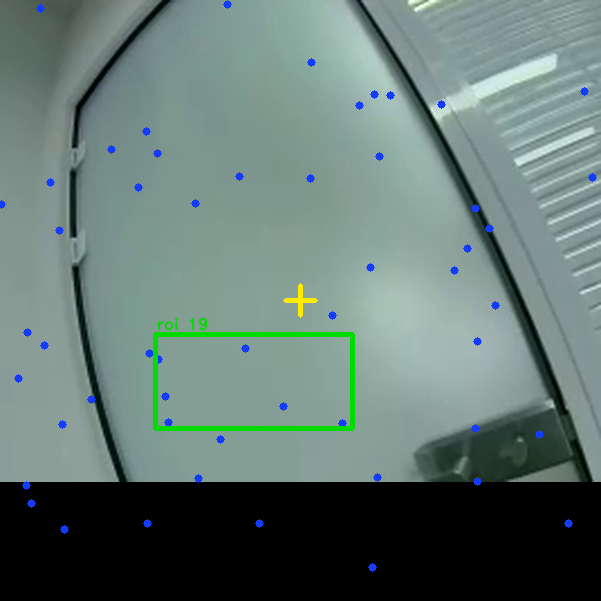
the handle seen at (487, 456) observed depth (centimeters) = 26
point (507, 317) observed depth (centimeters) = 30
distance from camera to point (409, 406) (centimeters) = 34
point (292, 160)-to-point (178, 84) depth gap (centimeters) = 26
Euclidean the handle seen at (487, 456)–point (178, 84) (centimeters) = 89
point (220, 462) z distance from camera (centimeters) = 48
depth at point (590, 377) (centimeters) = 22
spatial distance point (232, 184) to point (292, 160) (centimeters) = 12
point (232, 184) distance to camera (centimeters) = 59
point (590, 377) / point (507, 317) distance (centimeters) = 11
